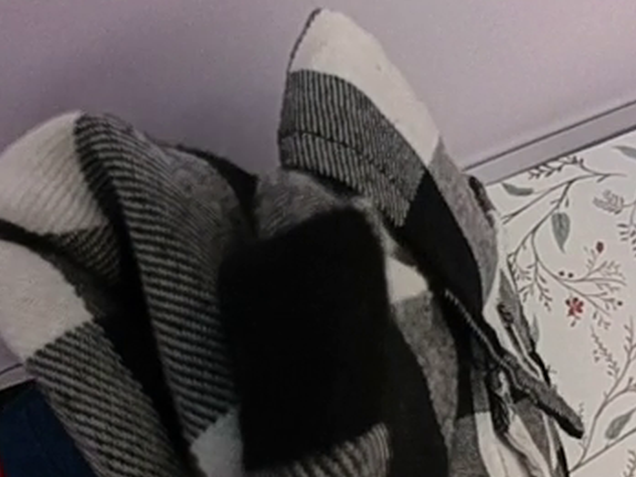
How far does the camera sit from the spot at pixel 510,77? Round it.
About 42 cm.
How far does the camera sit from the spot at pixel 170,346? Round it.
I'd say 8 cm.
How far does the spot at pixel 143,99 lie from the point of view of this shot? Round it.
Somewhere near 32 cm.
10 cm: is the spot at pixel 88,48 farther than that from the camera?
Yes
